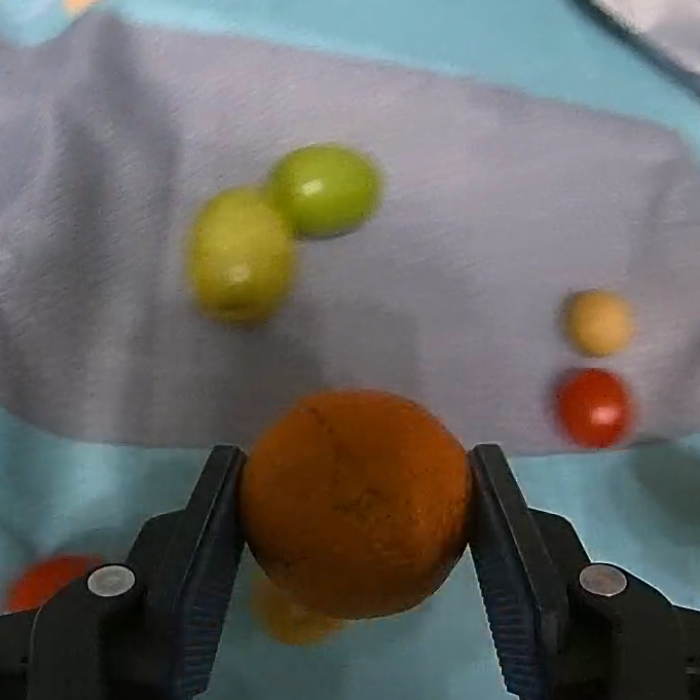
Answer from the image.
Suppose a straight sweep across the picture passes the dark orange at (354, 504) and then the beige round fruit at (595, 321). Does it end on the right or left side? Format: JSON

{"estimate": "right"}

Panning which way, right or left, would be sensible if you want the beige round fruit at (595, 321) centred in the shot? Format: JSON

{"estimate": "right"}

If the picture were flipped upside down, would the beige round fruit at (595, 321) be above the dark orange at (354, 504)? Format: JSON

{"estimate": "no"}

